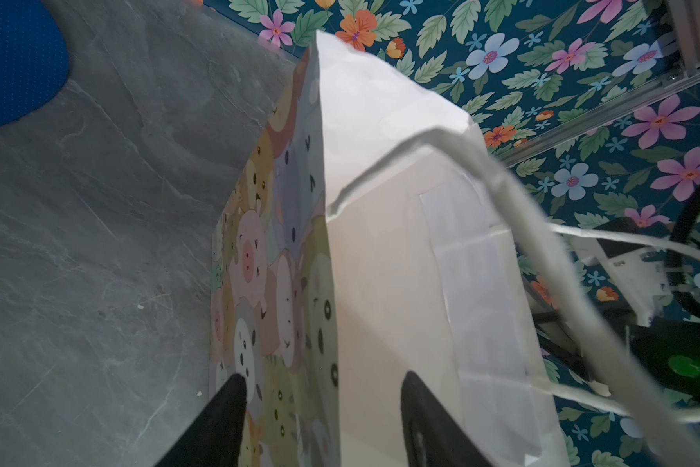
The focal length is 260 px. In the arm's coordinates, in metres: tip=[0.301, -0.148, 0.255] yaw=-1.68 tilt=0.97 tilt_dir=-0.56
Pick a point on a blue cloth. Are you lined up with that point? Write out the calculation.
Blue cloth: at (16, 49)
Spot straight below the gripper: (308, 385)
Gap right in the picture ≈ -0.206 m
Gap up in the picture ≈ 0.256 m
Picture right, in the arm's axes = (cos(yaw), sin(yaw)) = (cos(-1.68), sin(-1.68)) = (-0.109, -0.994)
Picture up, in the arm's axes = (-sin(yaw), cos(yaw)) = (0.994, -0.109)
Move = gap right × picture right + gap up × picture up = -0.206 × (-0.109, -0.994) + 0.256 × (0.994, -0.109) = (0.277, 0.177) m
New position = tip + move = (0.301, -0.148) + (0.277, 0.177) = (0.578, 0.029) m
Length of the move = √(0.277² + 0.177²) = 0.329 m
Lined up (within 0.02 m)? 0.329 ≥ 0.02, so no
